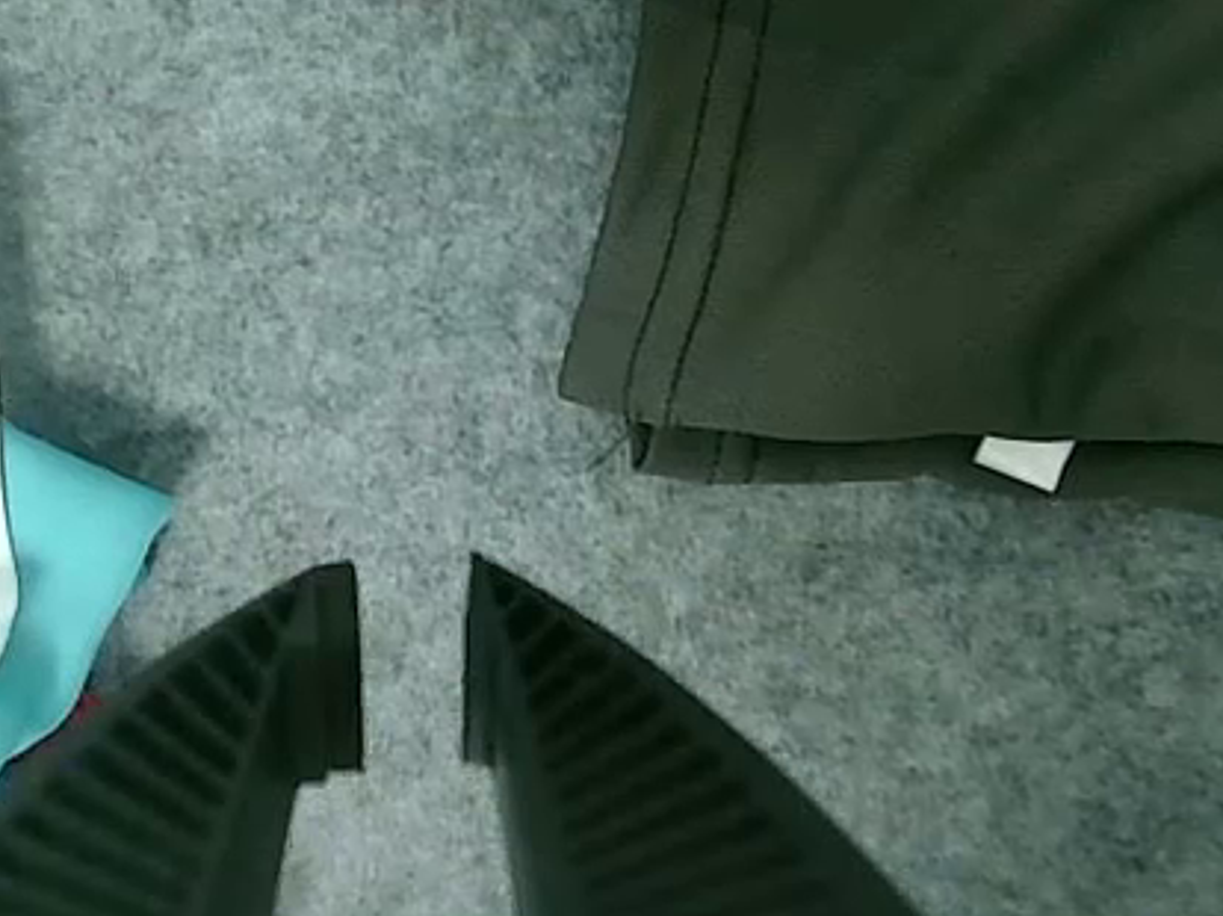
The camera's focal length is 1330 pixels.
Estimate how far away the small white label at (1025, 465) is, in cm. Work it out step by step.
Real span ≈ 1.4 cm
Edges: (975, 463), (1064, 467)
Span in the image = sqrt((1064 - 975)^2 + (467 - 463)^2) = 89 px
Distance = focal length * real span / span in the image = 1330 * 1.4 / 89 = 20.9 cm
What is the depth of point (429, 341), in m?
0.226
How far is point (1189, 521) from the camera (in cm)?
22.5
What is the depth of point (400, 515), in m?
0.232
